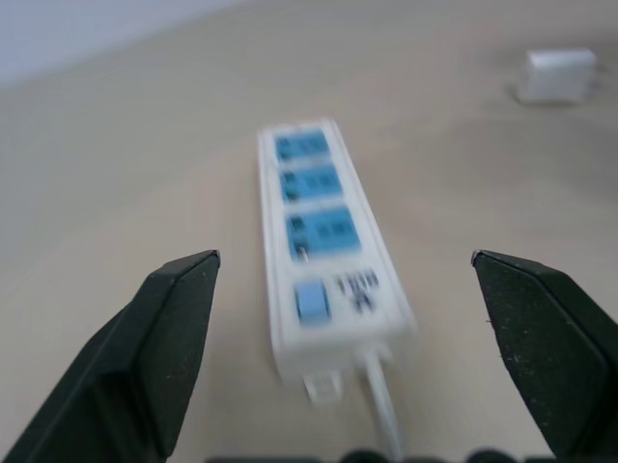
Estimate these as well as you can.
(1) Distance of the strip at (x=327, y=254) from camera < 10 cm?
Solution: no
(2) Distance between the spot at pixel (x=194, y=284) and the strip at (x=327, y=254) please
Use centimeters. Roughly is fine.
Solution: 9 cm
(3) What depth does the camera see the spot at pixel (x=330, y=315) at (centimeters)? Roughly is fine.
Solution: 15 cm
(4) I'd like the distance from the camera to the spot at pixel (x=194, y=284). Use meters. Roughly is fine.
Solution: 0.09 m
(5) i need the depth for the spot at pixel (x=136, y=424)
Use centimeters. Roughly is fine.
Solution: 6 cm
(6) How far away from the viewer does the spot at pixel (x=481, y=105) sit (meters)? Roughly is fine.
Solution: 0.32 m
